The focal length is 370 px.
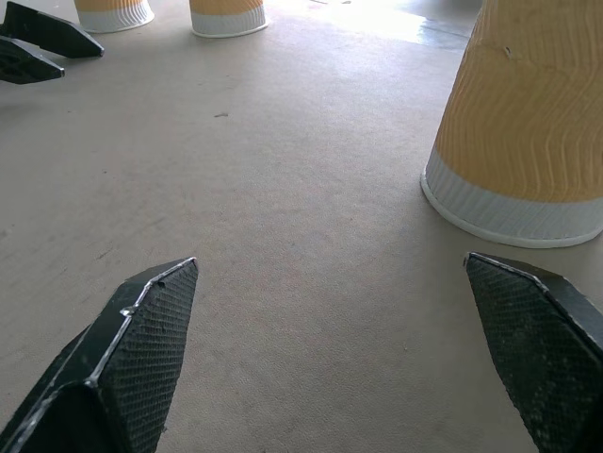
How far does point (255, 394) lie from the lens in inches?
4.37

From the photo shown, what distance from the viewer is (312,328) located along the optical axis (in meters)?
0.125

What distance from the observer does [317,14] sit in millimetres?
359

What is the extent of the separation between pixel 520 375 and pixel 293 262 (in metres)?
0.086

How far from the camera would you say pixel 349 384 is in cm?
11.1

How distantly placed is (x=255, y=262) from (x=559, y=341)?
10.3 centimetres

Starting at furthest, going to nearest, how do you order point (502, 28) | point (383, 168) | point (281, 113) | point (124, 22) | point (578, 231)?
point (124, 22) → point (281, 113) → point (383, 168) → point (578, 231) → point (502, 28)

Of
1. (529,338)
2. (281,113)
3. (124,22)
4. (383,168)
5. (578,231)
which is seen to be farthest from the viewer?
(124,22)

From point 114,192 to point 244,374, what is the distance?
0.117 m

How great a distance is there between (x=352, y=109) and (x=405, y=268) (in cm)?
12.1

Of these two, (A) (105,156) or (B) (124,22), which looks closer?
(A) (105,156)

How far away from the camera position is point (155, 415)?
7.3 cm

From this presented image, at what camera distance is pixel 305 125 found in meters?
0.216

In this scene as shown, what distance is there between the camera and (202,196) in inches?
6.96

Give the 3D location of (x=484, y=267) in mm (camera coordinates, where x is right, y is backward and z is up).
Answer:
(47, -92, -10)

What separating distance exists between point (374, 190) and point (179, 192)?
0.305 ft

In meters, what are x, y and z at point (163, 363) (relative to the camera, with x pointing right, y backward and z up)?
(-0.028, -0.078, -0.029)

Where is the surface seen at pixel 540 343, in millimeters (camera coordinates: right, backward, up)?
(47, -70, -22)

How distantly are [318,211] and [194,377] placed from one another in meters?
0.084

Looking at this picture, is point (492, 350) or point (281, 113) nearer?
point (492, 350)

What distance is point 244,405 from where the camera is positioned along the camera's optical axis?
0.109 m

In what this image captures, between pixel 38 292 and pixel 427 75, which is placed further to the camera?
pixel 427 75

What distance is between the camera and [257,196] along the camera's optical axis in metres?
0.175
